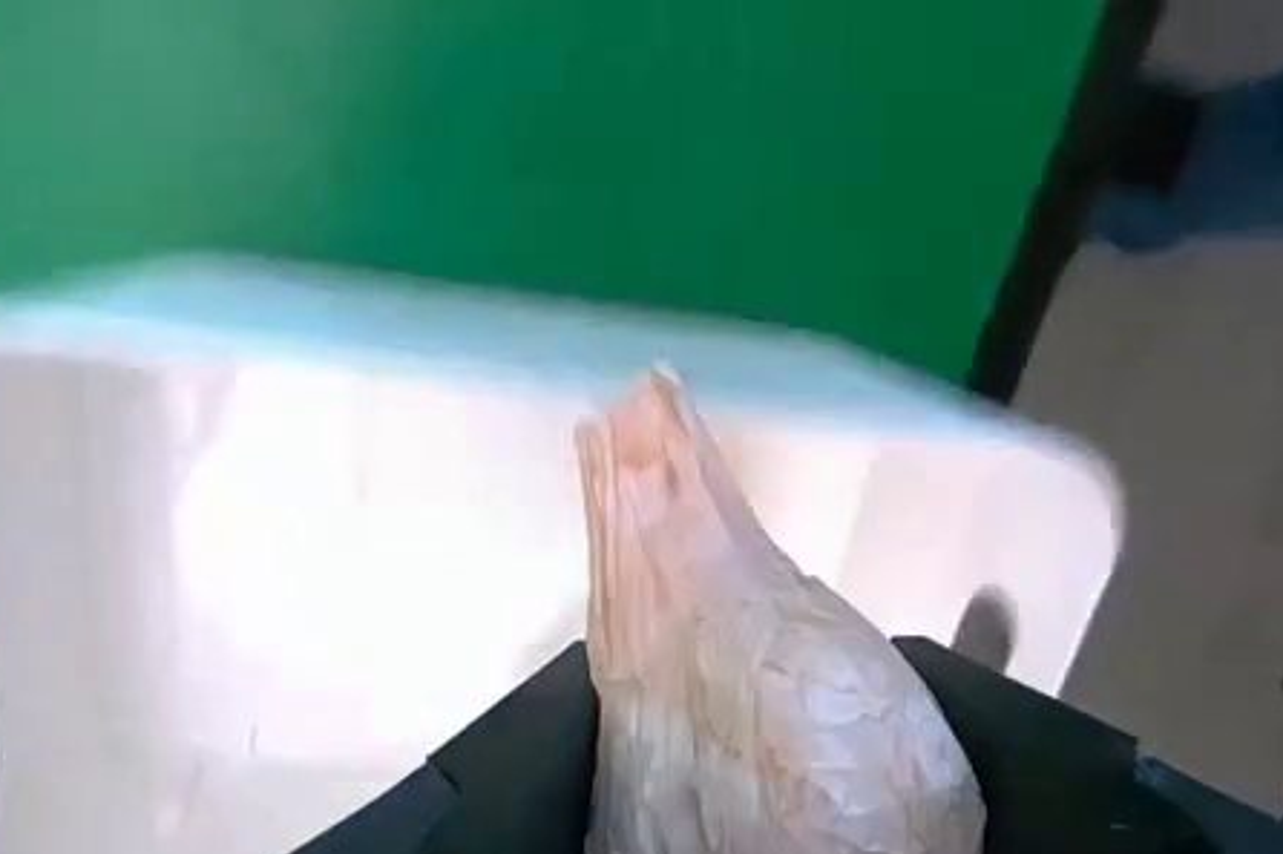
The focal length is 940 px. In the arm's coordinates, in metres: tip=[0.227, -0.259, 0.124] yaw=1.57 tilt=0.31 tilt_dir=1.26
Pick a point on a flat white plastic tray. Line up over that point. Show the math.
Flat white plastic tray: pixel (309, 432)
Going straight down, the gripper lands at: (743, 690)
Offset right in the image: about -0.054 m
Offset up in the image: about -0.006 m, ignoring height (the point only appears above the landing spot because of the viewpoint)
Image right, in the arm's axes = (cos(yaw), sin(yaw)) = (cos(1.57), sin(1.57)) = (0.001, 1.000)
Image up, in the arm's axes = (-sin(yaw), cos(yaw)) = (-1.000, 0.001)
Move = offset right * image right + offset up * image up = -0.054 * (0.001, 1.000) + (-0.006) * (-1.000, 0.001) = (0.006, -0.054) m
Goal = tip + move = (0.227, -0.259) + (0.006, -0.054) = (0.233, -0.313) m
Distance to move = sqrt(0.006^2 + (-0.054)^2) = 0.054 m
Lined up before moving (within 0.02 m)? 0.054 >= 0.02, so no
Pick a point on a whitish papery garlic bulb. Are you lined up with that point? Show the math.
Whitish papery garlic bulb: pixel (766, 777)
Going straight down, the gripper lands at: (743, 690)
Offset right in the image: about -0.010 m, ignoring height (the point only appears right of the landing spot because of the viewpoint)
Offset up in the image: about 0.012 m, ignoring height (the point only appears below the landing spot because of the viewpoint)
Image right, in the arm's axes = (cos(yaw), sin(yaw)) = (cos(1.57), sin(1.57)) = (0.001, 1.000)
Image up, in the arm's axes = (-sin(yaw), cos(yaw)) = (-1.000, 0.001)
Move = offset right * image right + offset up * image up = -0.010 * (0.001, 1.000) + 0.012 * (-1.000, 0.001) = (-0.012, -0.010) m
Goal = tip + move = (0.227, -0.259) + (-0.012, -0.010) = (0.215, -0.269) m
Distance to move = sqrt((-0.012)^2 + (-0.010)^2) = 0.016 m
Lined up (within 0.02 m)? 0.016 < 0.02, so yes
